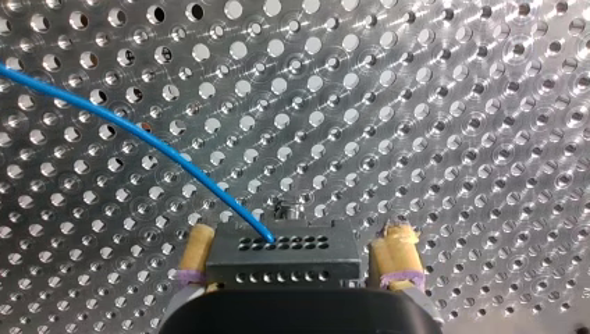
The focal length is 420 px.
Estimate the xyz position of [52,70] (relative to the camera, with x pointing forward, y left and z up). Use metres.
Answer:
(0.225, 0.131, 0.058)

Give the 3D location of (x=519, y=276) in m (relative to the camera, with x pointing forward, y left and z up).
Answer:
(0.286, -0.151, -0.066)

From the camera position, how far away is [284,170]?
0.824 ft

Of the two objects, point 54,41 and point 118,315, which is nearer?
point 54,41

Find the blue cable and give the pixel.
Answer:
(141, 135)

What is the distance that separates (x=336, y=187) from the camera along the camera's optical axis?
0.256 metres

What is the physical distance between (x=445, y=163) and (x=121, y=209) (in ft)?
0.654

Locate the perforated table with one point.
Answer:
[451,105]

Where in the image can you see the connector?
(283, 253)

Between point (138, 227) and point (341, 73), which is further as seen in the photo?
point (138, 227)

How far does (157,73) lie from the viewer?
227mm

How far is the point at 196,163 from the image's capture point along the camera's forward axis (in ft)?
0.815

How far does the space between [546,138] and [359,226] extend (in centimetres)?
12.1

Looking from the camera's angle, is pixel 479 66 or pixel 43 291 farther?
pixel 43 291

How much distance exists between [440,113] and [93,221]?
219 millimetres

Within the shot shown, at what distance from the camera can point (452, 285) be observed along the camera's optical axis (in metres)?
0.288

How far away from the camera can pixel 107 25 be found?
0.712 ft

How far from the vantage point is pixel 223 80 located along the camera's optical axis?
0.229m

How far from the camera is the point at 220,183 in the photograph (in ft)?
0.832

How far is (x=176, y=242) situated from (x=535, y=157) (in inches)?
8.93
